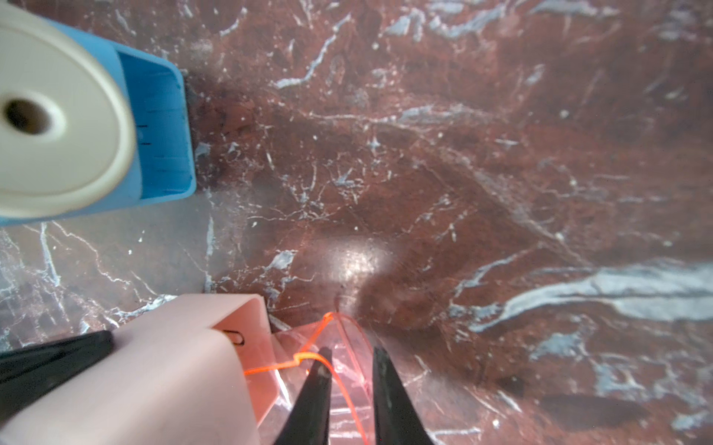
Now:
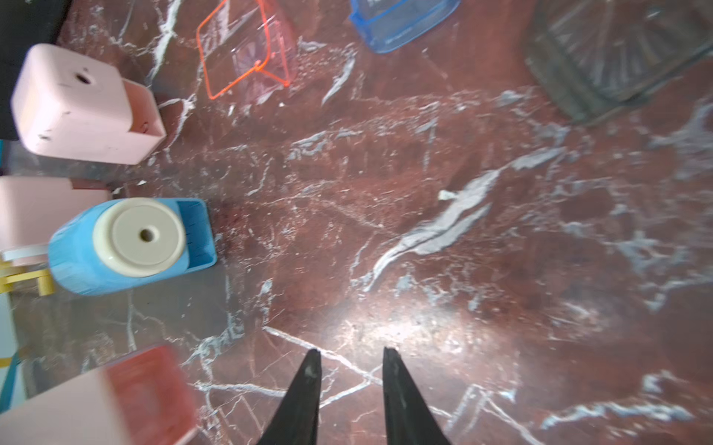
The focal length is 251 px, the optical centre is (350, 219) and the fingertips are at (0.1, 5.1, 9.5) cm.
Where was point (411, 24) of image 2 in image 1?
out of view
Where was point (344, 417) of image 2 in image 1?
out of view
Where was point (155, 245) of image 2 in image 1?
[55, 146]
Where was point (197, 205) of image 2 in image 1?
[166, 76]
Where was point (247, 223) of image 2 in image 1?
[265, 142]
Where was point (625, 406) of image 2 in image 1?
out of view
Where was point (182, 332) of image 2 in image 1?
[128, 274]
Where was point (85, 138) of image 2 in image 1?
out of view
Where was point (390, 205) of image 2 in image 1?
[603, 204]
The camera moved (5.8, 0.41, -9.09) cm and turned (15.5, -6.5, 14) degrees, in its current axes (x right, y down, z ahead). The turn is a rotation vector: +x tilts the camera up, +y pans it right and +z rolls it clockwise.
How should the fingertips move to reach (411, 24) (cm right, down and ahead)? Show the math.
Match in image 1: out of view, so can't triangulate
Estimated depth ≈ 14.5 cm
Right of the camera ≈ 3.6 cm
Down from the camera ≈ -10.5 cm
Offset = (right, down, depth) − fingertips = (3.6, -10.5, 14.5) − (0.1, 5.1, 9.5) = (3.5, -15.6, 5.0) cm
Would the fingertips close on that exact spot? no
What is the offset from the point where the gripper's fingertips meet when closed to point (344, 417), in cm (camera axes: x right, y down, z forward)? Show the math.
Match in image 1: out of view, so can't triangulate
Estimated depth ≈ 18.0 cm
Right of the camera ≈ -0.4 cm
Down from the camera ≈ 13.3 cm
Offset = (right, down, depth) − fingertips = (-0.4, 13.3, 18.0) − (0.1, 5.1, 9.5) = (-0.5, 8.2, 8.5) cm
Would the fingertips close on that exact spot? no
